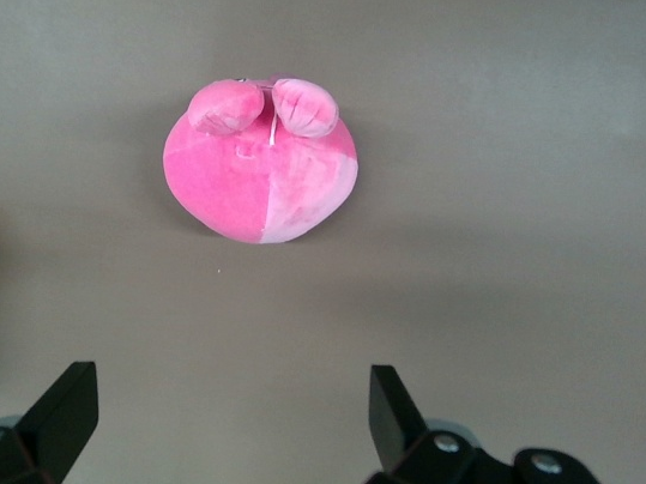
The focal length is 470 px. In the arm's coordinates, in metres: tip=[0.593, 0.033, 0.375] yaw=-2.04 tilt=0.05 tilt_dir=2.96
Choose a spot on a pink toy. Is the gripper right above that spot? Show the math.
Pink toy: at (260, 170)
Going straight down, the gripper lands at: (250, 229)
Gap right in the image ≈ 0.010 m
Gap up in the image ≈ 0.054 m
Image right, in the arm's axes = (cos(yaw), sin(yaw)) = (cos(-2.04), sin(-2.04)) = (-0.452, -0.892)
Image up, in the arm's axes = (-sin(yaw), cos(yaw)) = (0.892, -0.452)
Move = gap right × image right + gap up × image up = 0.010 × (-0.452, -0.892) + 0.054 × (0.892, -0.452) = (0.044, -0.033) m
Goal = tip + move = (0.593, 0.033) + (0.044, -0.033) = (0.637, 0.000) m
Distance to move = √(0.044² + (-0.033)²) = 0.055 m
Lined up (within 0.02 m)? 0.055 ≥ 0.02, so no
